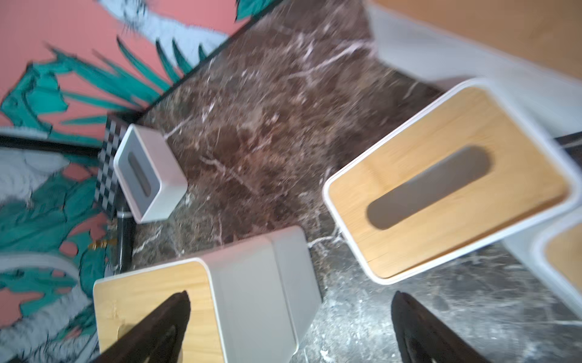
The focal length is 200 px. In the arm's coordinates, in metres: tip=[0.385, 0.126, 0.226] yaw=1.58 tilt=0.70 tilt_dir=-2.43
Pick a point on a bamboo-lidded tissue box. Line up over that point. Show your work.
Bamboo-lidded tissue box: at (467, 175)
Spot straight below the gripper: (353, 242)
Gap right in the picture ≈ 0.101 m
Gap up in the picture ≈ 0.067 m
Picture right, in the arm's axes = (cos(yaw), sin(yaw)) = (cos(1.58), sin(1.58)) = (-0.009, 1.000)
Picture up, in the arm's axes = (-sin(yaw), cos(yaw)) = (-1.000, -0.009)
Move = gap right × picture right + gap up × picture up = 0.101 × (-0.009, 1.000) + 0.067 × (-1.000, -0.009) = (-0.068, 0.100) m
Target = tip + move = (0.385, 0.126) + (-0.068, 0.100) = (0.317, 0.226) m
Distance to move = √((-0.068)² + 0.100²) = 0.121 m
Lined up before the move (within 0.02 m)? 0.121 ≥ 0.02, so no
